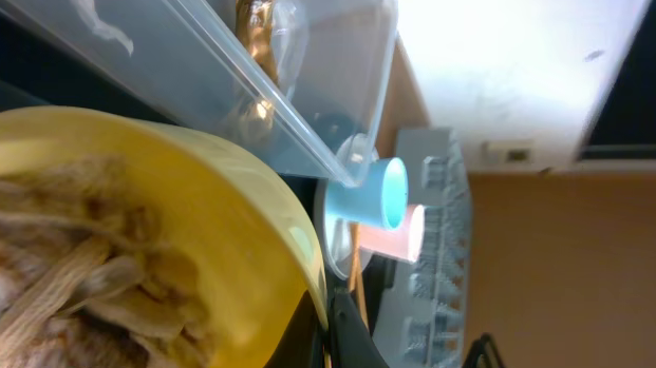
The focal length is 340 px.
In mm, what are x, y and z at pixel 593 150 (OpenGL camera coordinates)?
(739, 94, -945)

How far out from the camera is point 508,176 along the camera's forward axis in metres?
1.168

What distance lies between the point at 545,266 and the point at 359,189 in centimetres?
95.9

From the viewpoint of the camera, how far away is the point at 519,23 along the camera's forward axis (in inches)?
23.28

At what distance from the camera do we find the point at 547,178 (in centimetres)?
111.7

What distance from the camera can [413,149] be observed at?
2.166ft

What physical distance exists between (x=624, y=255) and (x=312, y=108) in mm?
1120

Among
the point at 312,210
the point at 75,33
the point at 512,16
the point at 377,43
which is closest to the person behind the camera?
the point at 75,33

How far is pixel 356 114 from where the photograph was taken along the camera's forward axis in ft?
0.894

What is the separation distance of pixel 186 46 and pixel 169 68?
0.024 meters

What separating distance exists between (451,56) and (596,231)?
0.754m

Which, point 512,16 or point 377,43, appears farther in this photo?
point 512,16

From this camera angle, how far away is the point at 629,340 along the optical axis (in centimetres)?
90.2

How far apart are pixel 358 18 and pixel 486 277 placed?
1012mm

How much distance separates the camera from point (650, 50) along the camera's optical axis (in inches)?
23.62

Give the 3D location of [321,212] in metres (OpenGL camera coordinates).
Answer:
(-0.007, -0.031, -0.376)

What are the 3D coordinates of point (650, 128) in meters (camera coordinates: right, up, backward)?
(0.769, 0.134, -0.809)

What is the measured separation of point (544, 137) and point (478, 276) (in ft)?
1.540

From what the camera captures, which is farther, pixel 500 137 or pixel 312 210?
pixel 500 137

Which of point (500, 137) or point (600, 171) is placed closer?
point (500, 137)

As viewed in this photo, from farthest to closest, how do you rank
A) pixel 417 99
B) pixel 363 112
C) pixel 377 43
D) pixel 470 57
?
pixel 417 99
pixel 470 57
pixel 377 43
pixel 363 112

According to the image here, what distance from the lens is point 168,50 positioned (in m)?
0.143

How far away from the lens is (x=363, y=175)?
24.7 cm
